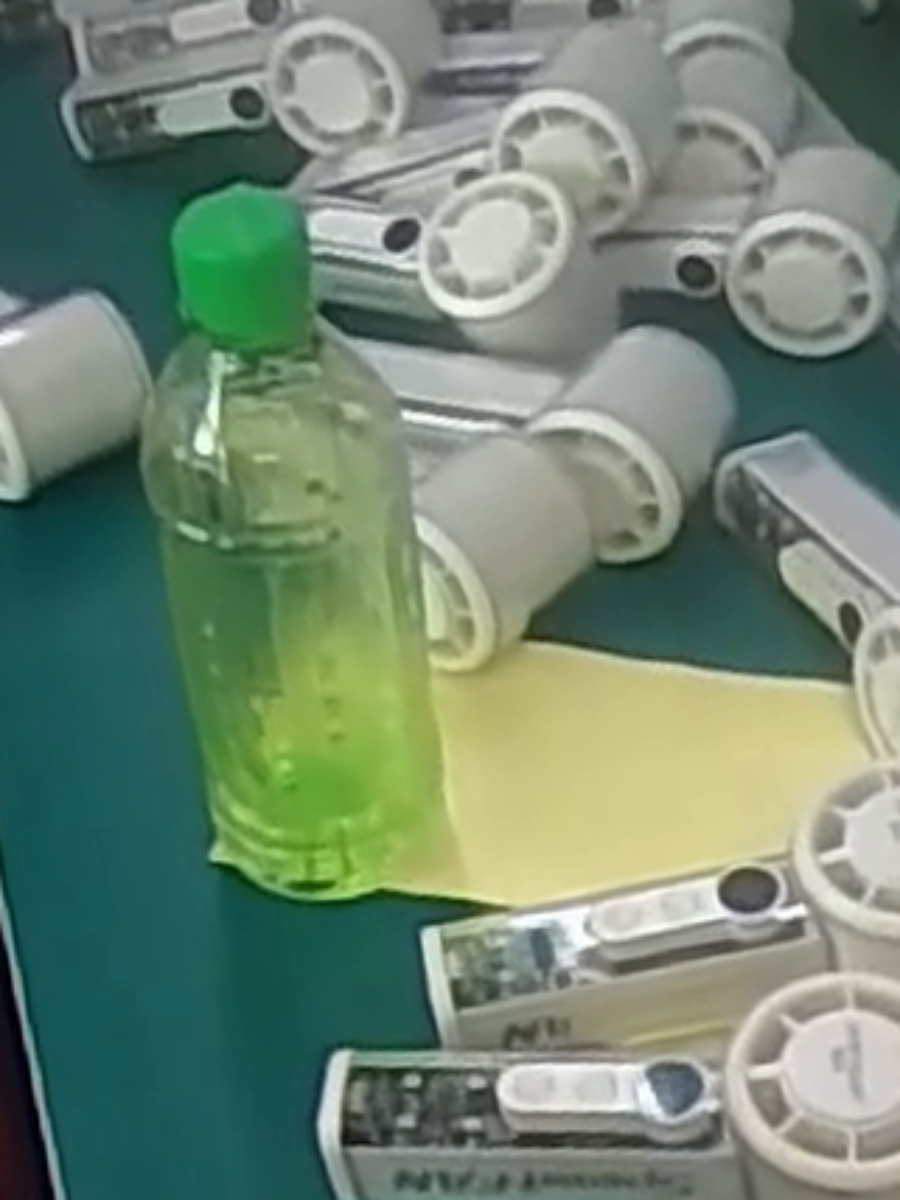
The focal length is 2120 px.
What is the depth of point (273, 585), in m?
0.517
